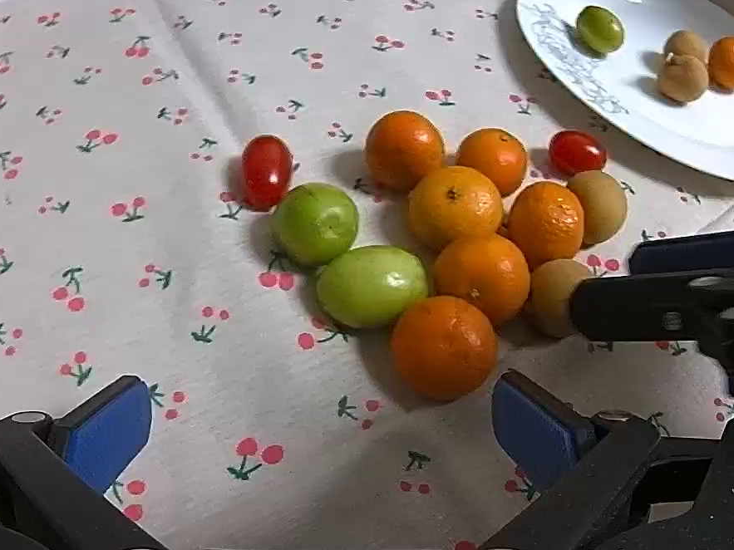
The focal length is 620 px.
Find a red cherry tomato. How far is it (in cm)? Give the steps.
Pixel: (268, 164)
Edges: (267, 135), (267, 209)
Size in pixels = 209 − 135 = 74 px
True size ≈ 2.9 cm
Distance = focal length × true size ÷ size in pixels = 620 × 2.9 ÷ 74 = 24.3 cm
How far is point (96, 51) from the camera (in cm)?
29.4
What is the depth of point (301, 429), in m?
0.186
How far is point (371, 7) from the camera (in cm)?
32.8
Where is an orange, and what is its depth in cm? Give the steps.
Pixel: (444, 344)
Edges: (406, 310), (480, 384)
Size in pixels = √((480 − 406)² + (384 − 310)²) = 105 px
True size ≈ 3.3 cm
Distance = focal length × true size ÷ size in pixels = 620 × 3.3 ÷ 105 = 19.5 cm
